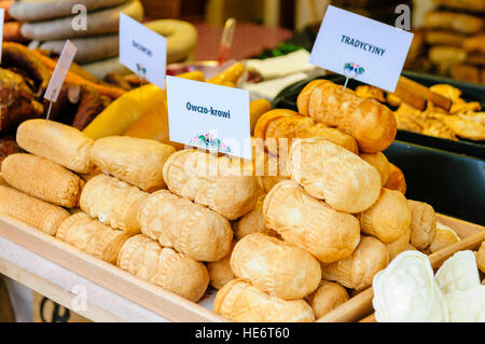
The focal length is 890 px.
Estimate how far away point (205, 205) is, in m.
0.882
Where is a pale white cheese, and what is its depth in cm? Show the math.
Location: (409, 291)
Opposite edges: (384, 270), (446, 321)
Apparent span = √((446 - 384)² + (321 - 270)²) = 80 px
Physical span ≈ 7.2 cm
Depth = focal length · physical span / apparent span = 890 · 7.2 / 80 = 80.1 cm
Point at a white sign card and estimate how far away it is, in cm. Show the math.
Location: (361, 49)
Opposite edges: (318, 33), (403, 63)
Apparent span = √((403 - 318)² + (63 - 33)²) = 90 px
Physical span ≈ 9.7 cm
Depth = focal length · physical span / apparent span = 890 · 9.7 / 90 = 95.9 cm
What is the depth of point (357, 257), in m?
0.847
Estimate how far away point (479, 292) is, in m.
0.814
